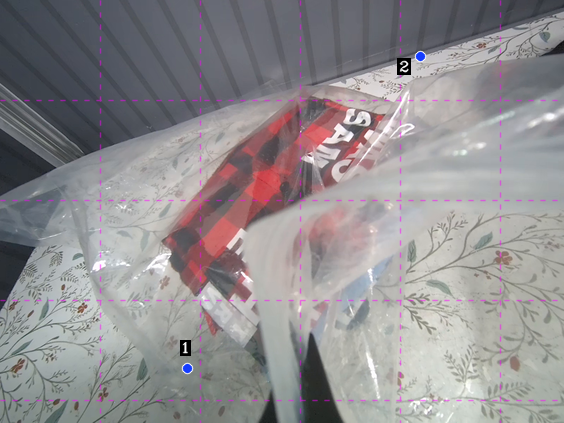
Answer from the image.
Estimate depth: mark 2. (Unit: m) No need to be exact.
About 0.44 metres.
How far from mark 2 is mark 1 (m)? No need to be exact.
About 0.61 metres.
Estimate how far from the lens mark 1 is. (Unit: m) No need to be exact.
About 0.27 metres.
